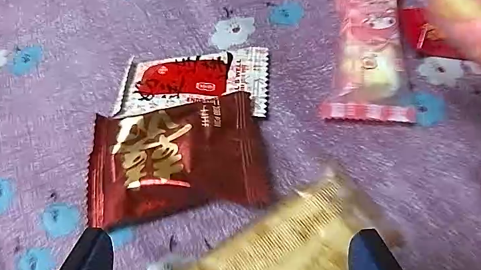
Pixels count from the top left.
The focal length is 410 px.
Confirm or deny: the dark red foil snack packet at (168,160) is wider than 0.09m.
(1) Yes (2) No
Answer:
(2) No
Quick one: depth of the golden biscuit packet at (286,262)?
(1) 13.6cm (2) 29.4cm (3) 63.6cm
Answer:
(1) 13.6cm
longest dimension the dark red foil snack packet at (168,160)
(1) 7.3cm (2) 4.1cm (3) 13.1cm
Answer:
(1) 7.3cm
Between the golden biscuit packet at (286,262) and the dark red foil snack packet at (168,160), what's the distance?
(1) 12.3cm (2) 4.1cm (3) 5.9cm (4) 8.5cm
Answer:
(3) 5.9cm
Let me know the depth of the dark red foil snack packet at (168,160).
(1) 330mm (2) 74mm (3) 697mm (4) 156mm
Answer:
(4) 156mm
